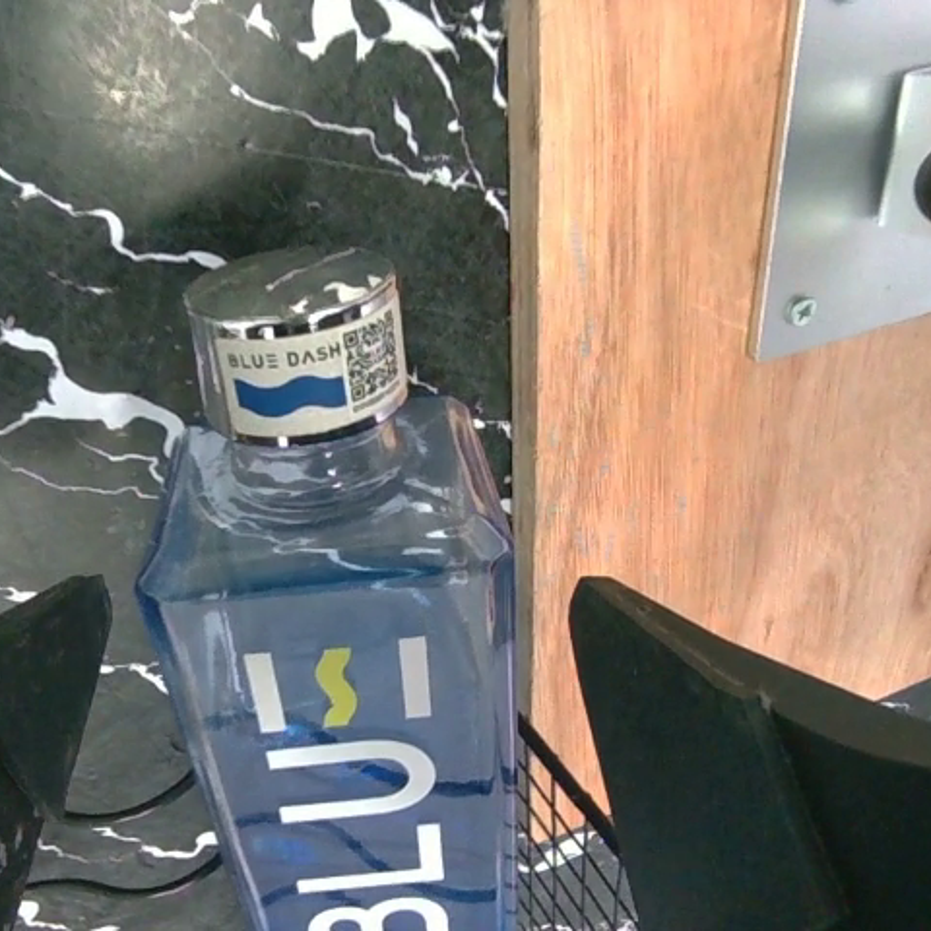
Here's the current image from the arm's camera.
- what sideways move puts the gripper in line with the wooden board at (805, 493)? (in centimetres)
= 14.5 right
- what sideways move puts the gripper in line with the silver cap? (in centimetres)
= 0.5 left
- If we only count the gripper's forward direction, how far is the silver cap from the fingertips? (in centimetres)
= 1.4
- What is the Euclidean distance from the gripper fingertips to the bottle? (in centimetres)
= 2.1
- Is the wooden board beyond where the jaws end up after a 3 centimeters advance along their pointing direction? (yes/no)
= Yes
